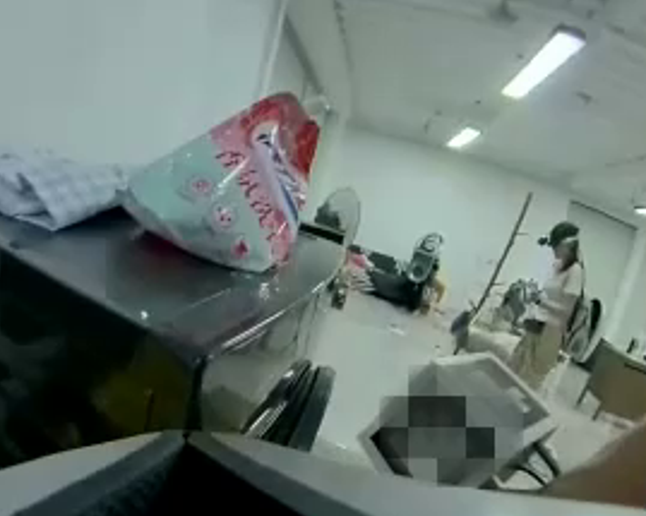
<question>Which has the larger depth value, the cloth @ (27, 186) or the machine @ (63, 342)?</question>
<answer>the cloth</answer>
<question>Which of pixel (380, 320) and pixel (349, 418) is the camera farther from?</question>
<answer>pixel (380, 320)</answer>
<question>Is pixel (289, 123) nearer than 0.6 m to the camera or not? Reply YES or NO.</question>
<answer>YES</answer>
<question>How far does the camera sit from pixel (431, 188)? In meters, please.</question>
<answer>5.61 m</answer>
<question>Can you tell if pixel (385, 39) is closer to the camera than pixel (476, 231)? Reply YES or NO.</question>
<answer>YES</answer>
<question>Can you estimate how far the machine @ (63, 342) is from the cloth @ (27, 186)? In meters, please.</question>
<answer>0.18 m</answer>
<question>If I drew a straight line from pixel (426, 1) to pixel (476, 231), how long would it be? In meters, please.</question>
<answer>3.69 m</answer>
